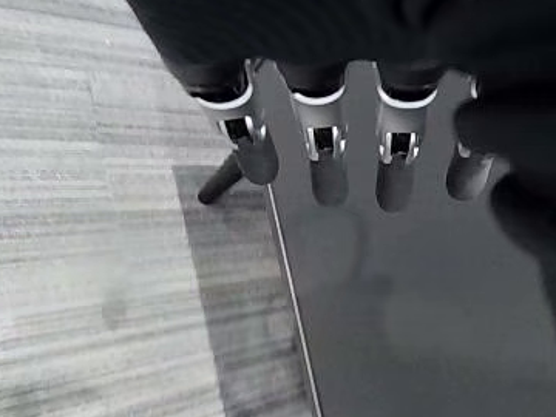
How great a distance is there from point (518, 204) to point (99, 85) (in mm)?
689

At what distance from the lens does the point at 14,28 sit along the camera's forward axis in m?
0.666

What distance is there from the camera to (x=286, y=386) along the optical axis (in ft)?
2.328

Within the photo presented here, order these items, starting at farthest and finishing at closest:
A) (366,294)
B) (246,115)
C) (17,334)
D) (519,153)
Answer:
1. (17,334)
2. (366,294)
3. (246,115)
4. (519,153)

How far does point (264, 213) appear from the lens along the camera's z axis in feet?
2.488

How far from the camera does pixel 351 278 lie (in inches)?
17.60

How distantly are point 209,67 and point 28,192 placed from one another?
0.583 meters

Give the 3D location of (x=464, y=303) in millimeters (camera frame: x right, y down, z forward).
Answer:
(134, 69, 331)

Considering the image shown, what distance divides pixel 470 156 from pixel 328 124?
0.155 ft

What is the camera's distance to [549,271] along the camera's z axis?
65 millimetres

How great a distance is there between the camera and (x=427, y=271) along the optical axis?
36.3 cm

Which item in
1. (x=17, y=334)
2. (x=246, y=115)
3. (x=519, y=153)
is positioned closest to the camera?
(x=519, y=153)

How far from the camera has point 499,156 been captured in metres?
0.069

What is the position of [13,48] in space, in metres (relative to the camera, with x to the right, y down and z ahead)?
(-0.298, -0.181, 0.659)

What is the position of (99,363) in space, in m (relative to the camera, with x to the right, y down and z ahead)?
(-0.206, 0.185, 0.609)

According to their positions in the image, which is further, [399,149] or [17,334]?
[17,334]

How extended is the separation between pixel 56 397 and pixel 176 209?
0.263m

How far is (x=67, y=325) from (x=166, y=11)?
0.592 metres

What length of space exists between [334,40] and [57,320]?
60.3cm

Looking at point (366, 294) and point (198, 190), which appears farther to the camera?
point (198, 190)

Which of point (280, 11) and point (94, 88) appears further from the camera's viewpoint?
point (94, 88)

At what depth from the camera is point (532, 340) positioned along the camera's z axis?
28.3 centimetres

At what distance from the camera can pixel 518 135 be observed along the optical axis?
2.42 inches
